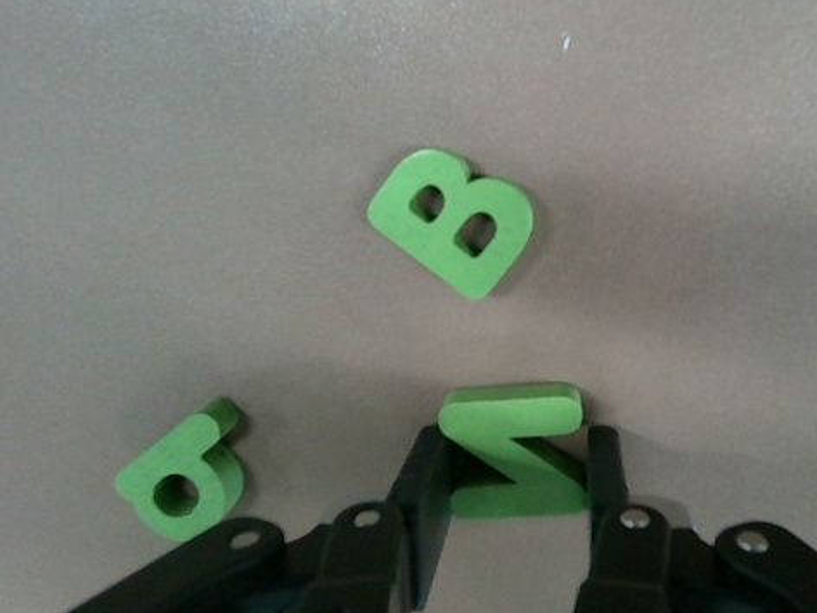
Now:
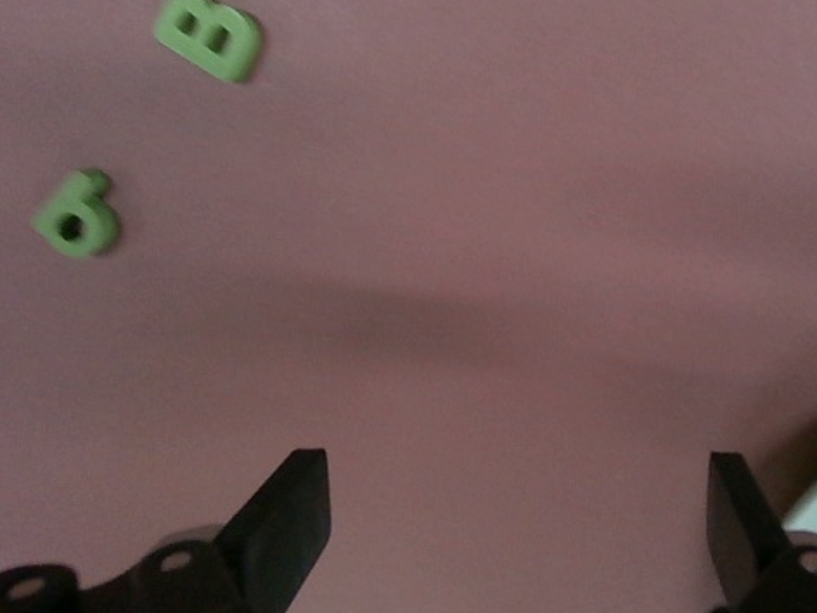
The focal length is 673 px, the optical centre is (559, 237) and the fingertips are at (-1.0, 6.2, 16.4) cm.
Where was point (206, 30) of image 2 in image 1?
[457, 215]
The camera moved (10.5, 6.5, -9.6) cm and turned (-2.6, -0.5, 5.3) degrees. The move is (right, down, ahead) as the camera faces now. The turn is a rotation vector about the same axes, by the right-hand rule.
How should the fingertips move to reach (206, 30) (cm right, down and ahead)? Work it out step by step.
Match in image 1: (457, 215)
Lens distortion: small
Corrected for the turn = (457, 215) rotated by (2.6, 0.5, -5.3) degrees = (460, 194)
Parallax in x = 460 - 206 = 254 px
Pixels from centre = 460 - 559 = -99 px
Depth = (focal length · move right - pixels from centre · move ahead) / parallax = (673 · 10.5 - (-99) · (-9.6)) / 254 = (7066.5 - 950.4) / 254 = 6116.1 / 254 = 24.1 cm
Right of the camera ≈ -12.8 cm
Down from the camera ≈ -7.5 cm
From the fingertips = (right, down, depth) - fingertips = (-12.8, -7.5, 24.1) - (-1.0, 6.2, 16.4) = (-11.8, -13.7, 7.7) cm
If I closed now, would that point be between the fingertips? no
